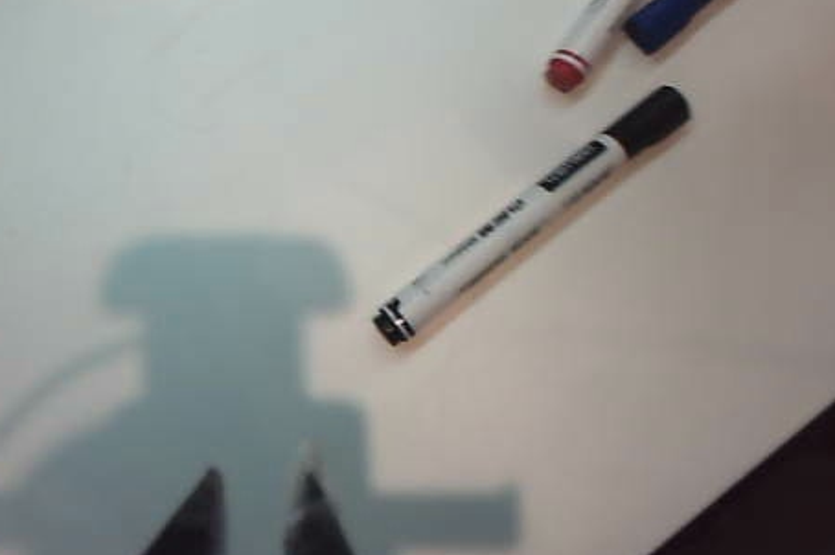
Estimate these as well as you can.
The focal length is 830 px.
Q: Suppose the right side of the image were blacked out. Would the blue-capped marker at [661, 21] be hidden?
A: Yes
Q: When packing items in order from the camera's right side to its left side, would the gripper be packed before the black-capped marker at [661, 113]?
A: No
